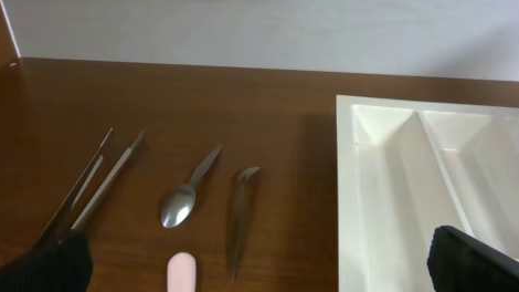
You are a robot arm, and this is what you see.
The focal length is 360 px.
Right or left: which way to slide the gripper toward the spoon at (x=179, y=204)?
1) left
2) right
1

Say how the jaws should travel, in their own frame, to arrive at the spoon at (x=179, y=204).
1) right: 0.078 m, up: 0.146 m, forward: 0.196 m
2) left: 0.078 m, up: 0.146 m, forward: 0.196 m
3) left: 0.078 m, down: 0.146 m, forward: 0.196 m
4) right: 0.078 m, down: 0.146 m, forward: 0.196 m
3

